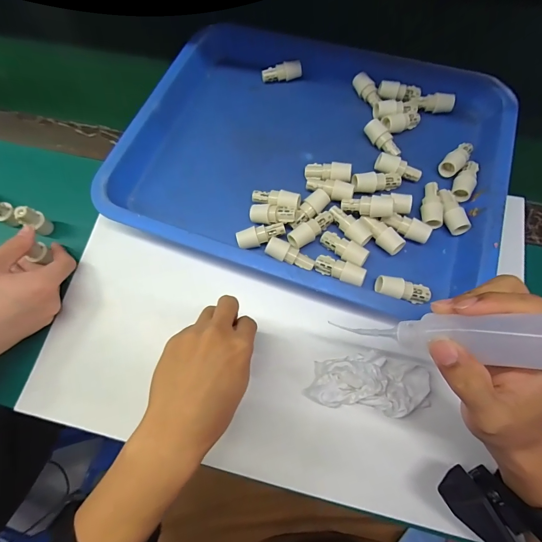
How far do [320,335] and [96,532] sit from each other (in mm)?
236

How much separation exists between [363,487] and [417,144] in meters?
0.396

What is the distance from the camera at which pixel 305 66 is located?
1.523ft

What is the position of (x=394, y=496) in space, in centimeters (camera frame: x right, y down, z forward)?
(11.5, 20.9, 30.1)

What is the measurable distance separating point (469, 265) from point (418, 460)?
199 millimetres

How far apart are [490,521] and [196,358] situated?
254 mm

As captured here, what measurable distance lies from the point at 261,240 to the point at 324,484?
0.807ft

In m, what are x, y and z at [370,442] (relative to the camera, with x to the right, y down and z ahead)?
(0.098, 0.168, 0.317)

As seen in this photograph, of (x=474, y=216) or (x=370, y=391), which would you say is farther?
(x=474, y=216)

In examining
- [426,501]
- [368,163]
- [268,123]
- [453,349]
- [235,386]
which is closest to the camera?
[453,349]

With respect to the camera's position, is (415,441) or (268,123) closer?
(415,441)

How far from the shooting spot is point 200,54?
1.470ft

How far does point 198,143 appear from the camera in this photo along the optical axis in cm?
43.4

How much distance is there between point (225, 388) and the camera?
0.229 metres

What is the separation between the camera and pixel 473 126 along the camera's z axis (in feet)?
1.349

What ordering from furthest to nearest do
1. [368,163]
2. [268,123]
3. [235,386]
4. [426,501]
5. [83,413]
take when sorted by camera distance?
[268,123]
[368,163]
[83,413]
[426,501]
[235,386]

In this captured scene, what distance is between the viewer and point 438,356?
0.648 ft

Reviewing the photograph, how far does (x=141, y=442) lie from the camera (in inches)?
8.27

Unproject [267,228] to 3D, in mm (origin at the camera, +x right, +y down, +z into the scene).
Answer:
(-4, -46, 354)

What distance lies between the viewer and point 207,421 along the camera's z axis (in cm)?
21.9

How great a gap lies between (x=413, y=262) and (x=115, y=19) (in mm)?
715

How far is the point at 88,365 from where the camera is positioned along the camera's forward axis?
355 millimetres

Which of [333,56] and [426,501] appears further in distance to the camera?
[333,56]
